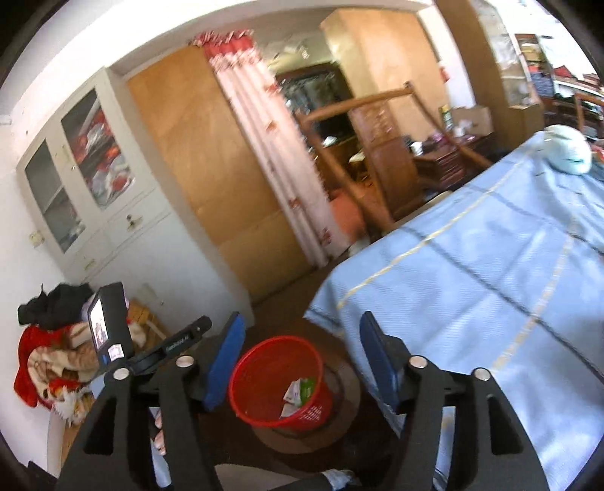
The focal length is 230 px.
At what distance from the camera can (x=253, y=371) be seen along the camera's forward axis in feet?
1.565

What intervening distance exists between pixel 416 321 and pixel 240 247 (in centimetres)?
149.6

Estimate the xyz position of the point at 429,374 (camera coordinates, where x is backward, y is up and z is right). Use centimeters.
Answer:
(-6.5, -4.1, 4.4)

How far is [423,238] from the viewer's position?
252 mm

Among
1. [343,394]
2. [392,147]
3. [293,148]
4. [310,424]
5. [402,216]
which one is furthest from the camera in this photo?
[293,148]

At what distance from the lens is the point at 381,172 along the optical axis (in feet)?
2.453

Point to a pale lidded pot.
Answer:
[568, 151]

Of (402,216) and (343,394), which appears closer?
(343,394)

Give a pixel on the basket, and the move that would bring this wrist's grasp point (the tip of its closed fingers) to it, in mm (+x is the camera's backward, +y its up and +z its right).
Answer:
[261,374], offset (-359, -238, -100)

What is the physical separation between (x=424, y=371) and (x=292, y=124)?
1604 millimetres

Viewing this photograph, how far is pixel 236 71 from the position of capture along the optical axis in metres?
1.074

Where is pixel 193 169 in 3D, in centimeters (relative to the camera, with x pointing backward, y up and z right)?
(-126.6, 54.8, -69.0)

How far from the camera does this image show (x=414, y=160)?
1.511 metres

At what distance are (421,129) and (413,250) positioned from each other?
6.868ft

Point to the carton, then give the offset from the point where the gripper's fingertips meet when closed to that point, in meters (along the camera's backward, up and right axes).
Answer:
[300,391], offset (-0.351, -0.279, -0.007)

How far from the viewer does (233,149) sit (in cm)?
131.2

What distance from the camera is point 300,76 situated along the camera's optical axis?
9.354ft

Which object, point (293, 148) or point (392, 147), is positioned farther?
point (293, 148)

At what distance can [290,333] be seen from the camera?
1.255 metres

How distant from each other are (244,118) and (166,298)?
116.6cm

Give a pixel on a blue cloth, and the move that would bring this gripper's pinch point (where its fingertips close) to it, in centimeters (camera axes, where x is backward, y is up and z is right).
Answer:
(472,272), offset (-6.2, 2.1, 17.1)
